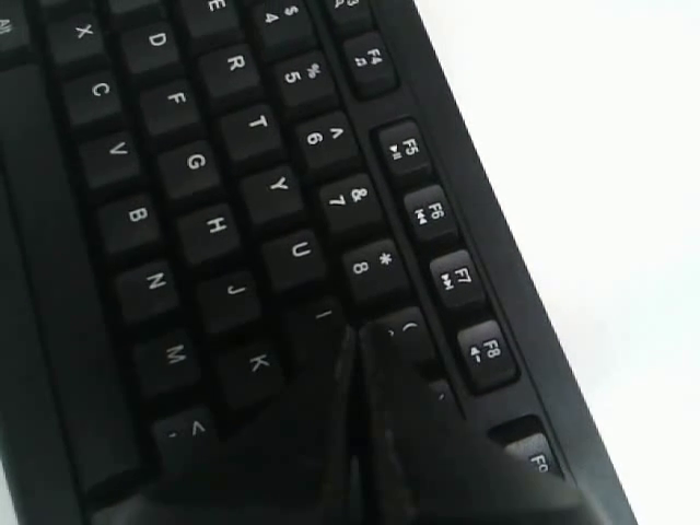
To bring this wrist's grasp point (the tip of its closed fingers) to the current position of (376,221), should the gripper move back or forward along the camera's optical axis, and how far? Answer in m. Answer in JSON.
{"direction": "forward", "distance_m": 0.021}

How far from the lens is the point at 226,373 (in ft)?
0.430

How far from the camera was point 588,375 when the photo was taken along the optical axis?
5.94 inches

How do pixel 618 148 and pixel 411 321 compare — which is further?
pixel 618 148

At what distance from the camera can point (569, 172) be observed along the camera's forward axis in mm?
164

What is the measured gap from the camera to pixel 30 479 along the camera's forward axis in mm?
129

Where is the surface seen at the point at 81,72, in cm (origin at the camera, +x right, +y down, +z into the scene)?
(-7.4, -4.7, 15.1)

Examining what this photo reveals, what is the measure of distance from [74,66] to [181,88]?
3.0 centimetres

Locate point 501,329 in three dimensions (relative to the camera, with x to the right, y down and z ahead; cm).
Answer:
(3.8, 2.2, 13.6)

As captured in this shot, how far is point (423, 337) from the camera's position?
134mm

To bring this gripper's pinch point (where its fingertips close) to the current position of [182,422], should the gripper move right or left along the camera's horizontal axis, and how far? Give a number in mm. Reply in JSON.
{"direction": "left", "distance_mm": 41}

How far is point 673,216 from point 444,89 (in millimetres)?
77

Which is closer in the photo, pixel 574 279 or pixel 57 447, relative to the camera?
pixel 57 447

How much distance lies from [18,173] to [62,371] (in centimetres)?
5.5

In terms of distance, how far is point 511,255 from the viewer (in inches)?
5.57

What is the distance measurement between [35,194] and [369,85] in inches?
3.70

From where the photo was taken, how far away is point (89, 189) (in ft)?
0.472

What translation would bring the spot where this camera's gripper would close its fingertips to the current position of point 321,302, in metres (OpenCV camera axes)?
(-0.009, -0.018, 0.016)

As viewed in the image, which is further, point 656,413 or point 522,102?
point 522,102

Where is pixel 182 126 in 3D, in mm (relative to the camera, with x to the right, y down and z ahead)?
(-45, -31, 147)

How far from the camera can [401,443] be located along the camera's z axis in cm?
6.9

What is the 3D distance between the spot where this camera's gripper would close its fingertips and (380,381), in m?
0.033

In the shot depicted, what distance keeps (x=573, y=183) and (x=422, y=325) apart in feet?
0.226

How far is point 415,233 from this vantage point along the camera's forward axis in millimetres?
140

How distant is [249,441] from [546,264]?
0.377 ft
